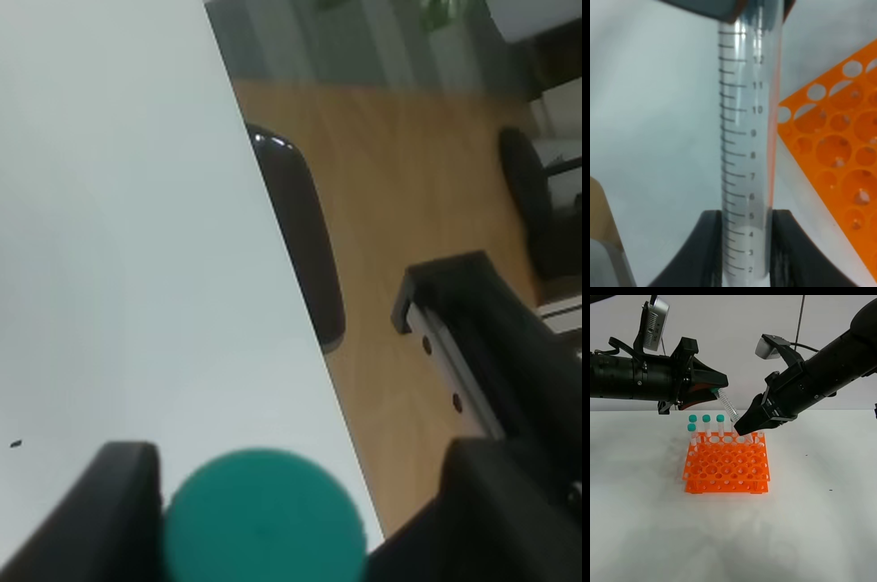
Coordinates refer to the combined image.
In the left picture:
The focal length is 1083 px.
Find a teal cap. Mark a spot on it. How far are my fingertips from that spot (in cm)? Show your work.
Where the fingertips would meet: at (301, 518), depth ≈ 12.4 cm
Teal cap: at (262, 561), depth ≈ 10.2 cm
Forward = object depth - fingertip depth = 10.2 - 12.4 = -2.2 cm
Right of the fingertips ≈ -0.4 cm
Down from the fingertips ≈ -0.1 cm
Distance = √(forward² + right² + down²) = √((-2.2)² + (-0.4)² + (-0.1)²) = 2.2 cm
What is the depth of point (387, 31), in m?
3.057
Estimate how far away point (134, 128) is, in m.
0.516
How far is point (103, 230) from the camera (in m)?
0.473
